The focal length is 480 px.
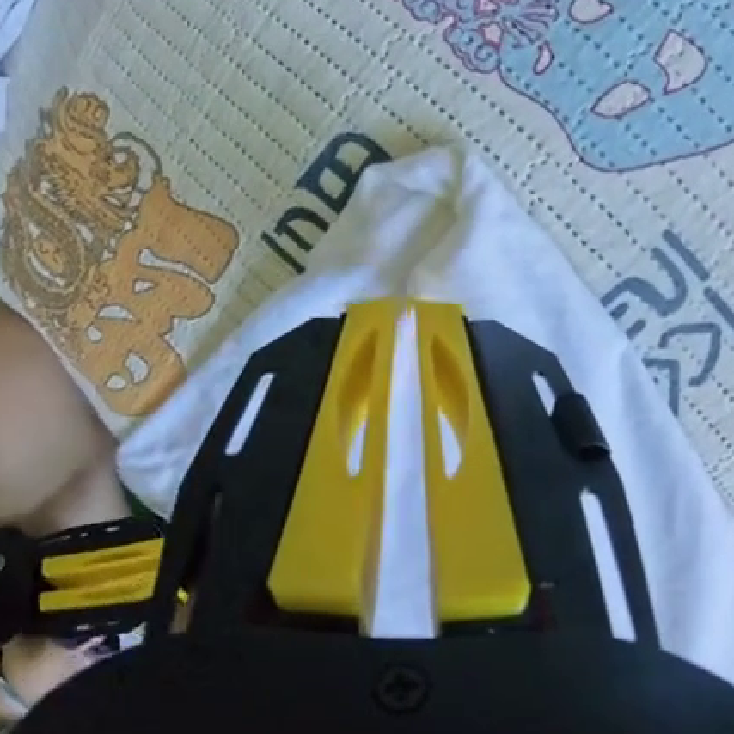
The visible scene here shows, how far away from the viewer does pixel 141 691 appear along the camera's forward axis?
0.157ft

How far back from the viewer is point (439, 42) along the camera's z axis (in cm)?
17.5

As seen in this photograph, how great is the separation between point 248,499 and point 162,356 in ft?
0.86

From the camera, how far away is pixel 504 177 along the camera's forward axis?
191mm

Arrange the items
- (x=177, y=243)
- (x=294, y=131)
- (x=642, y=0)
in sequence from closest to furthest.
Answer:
(x=642, y=0), (x=294, y=131), (x=177, y=243)

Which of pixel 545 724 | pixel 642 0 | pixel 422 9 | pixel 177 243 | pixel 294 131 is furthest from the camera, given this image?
pixel 177 243

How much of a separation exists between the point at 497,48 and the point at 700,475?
0.734 feet

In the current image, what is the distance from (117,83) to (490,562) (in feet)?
1.01

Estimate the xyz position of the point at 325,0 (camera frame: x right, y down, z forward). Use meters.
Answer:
(-0.023, -0.167, 0.183)

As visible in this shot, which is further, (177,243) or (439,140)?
(177,243)

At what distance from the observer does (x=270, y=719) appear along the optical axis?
0.05 meters

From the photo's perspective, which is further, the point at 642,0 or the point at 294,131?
the point at 294,131

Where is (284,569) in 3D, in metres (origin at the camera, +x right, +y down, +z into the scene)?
(-0.012, 0.029, 0.066)

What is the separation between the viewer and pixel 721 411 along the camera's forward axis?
19.6cm

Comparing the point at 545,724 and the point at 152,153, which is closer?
the point at 545,724

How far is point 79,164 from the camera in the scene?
269mm

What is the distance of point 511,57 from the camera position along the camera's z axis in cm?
16.8

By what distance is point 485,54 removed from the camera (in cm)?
17.1

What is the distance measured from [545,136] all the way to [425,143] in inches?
2.09

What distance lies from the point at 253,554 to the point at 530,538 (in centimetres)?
4.0

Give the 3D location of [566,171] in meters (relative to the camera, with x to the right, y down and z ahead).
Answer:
(0.084, -0.082, 0.181)

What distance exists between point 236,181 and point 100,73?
125mm

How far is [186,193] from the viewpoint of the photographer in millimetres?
251
